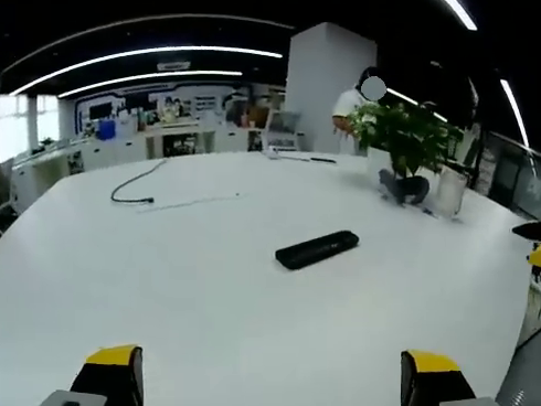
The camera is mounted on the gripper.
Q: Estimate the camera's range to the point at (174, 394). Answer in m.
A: 0.131 metres
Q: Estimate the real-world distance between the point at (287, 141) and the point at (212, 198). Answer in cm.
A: 243.1 centimetres
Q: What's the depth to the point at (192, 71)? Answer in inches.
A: 157.6 inches
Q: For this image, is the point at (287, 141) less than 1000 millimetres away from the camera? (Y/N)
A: N
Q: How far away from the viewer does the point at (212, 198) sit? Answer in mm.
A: 526 millimetres
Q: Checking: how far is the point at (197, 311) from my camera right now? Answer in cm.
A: 22.3 centimetres
